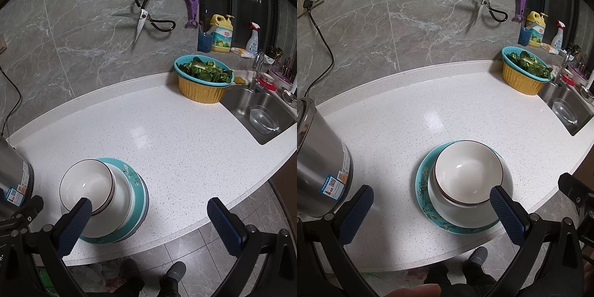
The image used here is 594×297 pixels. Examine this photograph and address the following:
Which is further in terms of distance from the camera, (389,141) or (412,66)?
(412,66)

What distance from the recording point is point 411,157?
0.33m

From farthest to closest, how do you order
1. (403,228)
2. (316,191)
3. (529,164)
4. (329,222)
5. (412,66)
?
(412,66) → (529,164) → (403,228) → (316,191) → (329,222)

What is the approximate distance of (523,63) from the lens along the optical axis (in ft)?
1.39

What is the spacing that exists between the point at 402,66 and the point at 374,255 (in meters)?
0.56

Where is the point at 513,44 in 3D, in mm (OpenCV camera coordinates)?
(340, -495, 493)

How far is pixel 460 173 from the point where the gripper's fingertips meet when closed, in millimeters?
120

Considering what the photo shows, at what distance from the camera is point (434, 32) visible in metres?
0.36

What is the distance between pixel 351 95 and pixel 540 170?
65.1 centimetres

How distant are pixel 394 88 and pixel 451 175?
16.11 inches

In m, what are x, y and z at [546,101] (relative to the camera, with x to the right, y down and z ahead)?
(0.791, -0.357, 0.854)

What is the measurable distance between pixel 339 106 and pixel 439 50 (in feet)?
1.40

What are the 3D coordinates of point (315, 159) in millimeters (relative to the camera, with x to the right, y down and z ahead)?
(-208, 17, 159)

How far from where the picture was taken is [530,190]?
0.30 metres

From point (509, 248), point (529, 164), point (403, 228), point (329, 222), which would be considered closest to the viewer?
point (329, 222)

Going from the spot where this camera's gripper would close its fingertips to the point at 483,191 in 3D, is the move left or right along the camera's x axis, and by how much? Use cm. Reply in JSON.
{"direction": "right", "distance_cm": 7.4}

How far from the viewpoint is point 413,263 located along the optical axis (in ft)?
0.68

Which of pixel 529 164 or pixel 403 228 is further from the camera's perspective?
pixel 529 164

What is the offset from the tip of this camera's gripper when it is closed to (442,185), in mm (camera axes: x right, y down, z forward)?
(9, 18, 78)

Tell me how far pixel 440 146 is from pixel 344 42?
0.43 metres

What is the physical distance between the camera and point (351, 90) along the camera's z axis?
397 mm

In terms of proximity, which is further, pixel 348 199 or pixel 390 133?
pixel 390 133

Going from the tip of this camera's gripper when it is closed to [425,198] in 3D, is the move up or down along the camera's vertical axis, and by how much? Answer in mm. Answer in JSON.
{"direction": "down", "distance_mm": 52}

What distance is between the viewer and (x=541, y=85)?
46.7 cm

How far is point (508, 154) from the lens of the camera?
0.35 metres

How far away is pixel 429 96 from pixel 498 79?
334 millimetres

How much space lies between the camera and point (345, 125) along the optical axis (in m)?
0.38
